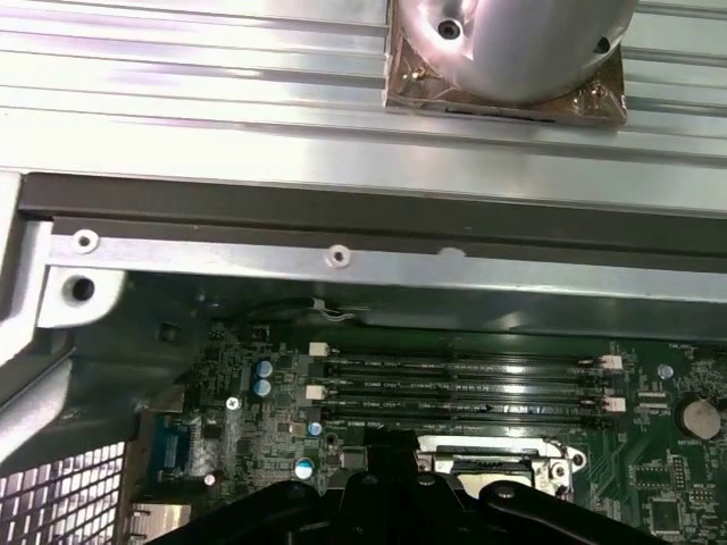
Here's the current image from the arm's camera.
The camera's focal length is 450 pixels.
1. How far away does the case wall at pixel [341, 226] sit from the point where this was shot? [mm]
92
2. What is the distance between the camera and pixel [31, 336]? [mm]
87
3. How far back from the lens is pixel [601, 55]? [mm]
273
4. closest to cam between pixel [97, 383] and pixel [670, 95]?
pixel [97, 383]
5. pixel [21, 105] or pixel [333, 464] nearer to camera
pixel [333, 464]
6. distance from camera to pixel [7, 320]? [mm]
87
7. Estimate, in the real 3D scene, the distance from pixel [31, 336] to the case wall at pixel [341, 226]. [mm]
65
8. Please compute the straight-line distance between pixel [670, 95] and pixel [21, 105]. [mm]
425
